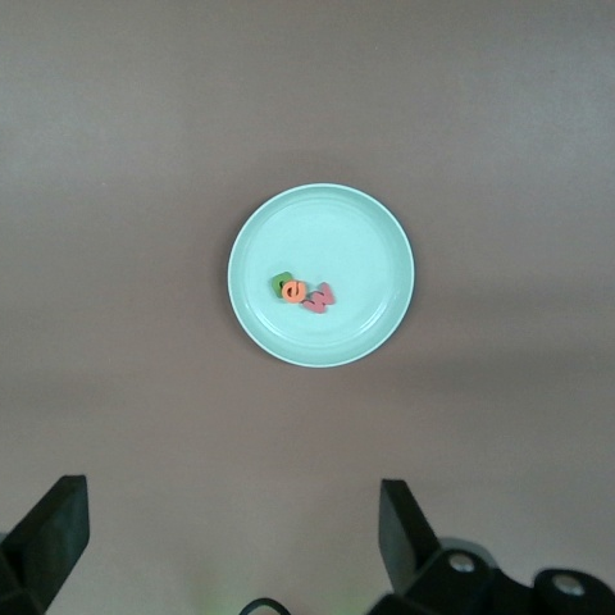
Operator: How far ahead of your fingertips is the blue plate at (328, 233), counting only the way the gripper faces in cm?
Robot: 38.4cm
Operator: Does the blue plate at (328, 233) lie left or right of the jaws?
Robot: right
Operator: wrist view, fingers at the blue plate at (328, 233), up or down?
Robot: up
